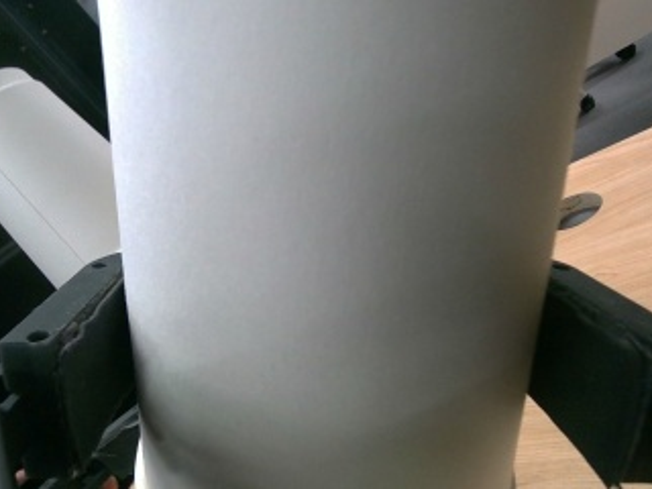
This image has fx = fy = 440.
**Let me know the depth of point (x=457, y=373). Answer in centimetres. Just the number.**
6.8

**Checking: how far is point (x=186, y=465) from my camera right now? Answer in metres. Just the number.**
0.072

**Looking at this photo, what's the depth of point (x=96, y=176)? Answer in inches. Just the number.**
8.3

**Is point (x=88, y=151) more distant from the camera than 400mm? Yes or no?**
no

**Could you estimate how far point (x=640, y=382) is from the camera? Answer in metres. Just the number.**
0.067

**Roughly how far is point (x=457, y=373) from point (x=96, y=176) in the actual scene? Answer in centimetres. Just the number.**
20.4

